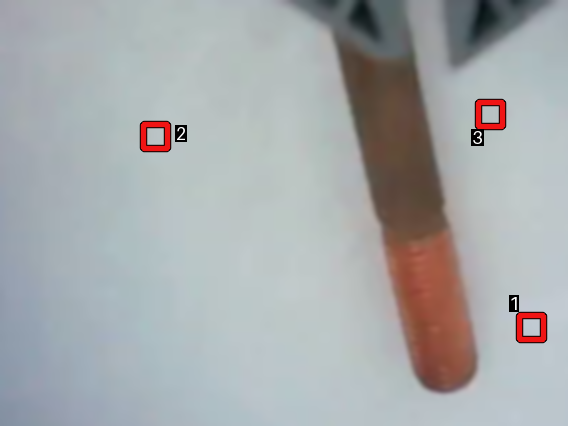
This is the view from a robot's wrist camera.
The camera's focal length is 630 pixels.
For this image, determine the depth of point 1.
18.2 centimeters
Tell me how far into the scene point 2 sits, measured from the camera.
19.0 centimeters
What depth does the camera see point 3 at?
20.5 centimeters
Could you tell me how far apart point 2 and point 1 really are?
11.8 centimeters
